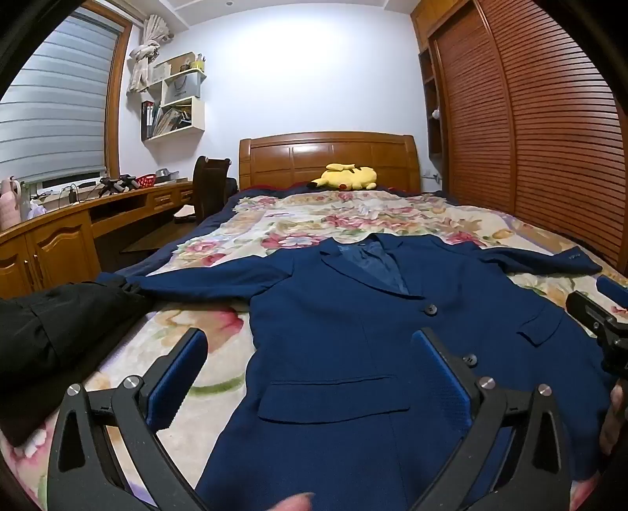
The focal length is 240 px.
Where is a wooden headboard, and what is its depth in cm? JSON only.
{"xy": [280, 160], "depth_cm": 176.7}
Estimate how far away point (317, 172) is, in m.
1.764
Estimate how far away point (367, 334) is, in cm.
27.2
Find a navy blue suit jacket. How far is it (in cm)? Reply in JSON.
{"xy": [338, 416], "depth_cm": 17.3}
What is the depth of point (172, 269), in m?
0.548
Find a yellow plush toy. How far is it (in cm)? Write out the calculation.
Position in the image: (338, 176)
Edge pixels: (321, 175), (376, 178)
Apparent size = sqrt((376 - 321)**2 + (178 - 175)**2) = 55 px
True size ~ 38.5 cm
Depth = focal length * true size / apparent size = 240 * 38.5 / 55 = 168.0 cm
